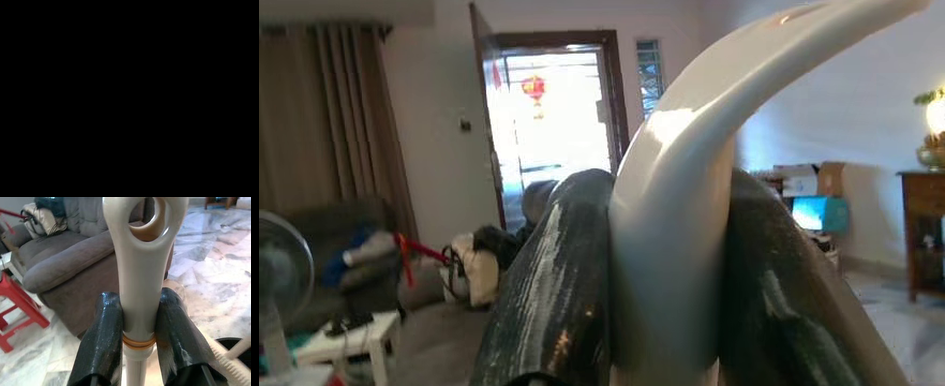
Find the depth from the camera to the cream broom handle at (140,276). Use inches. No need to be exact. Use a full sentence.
In camera coordinates, the cream broom handle at (140,276) has a depth of 3 in.
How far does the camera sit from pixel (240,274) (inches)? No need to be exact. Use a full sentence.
Seen from the camera, pixel (240,274) lies at a depth of 45 in.
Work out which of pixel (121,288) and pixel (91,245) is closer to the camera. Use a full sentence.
Comparing how far pixel (121,288) and pixel (91,245) are from the camera, the nearer is pixel (121,288).
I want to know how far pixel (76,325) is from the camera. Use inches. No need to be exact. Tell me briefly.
Pixel (76,325) lies at roughly 35 in from the camera.
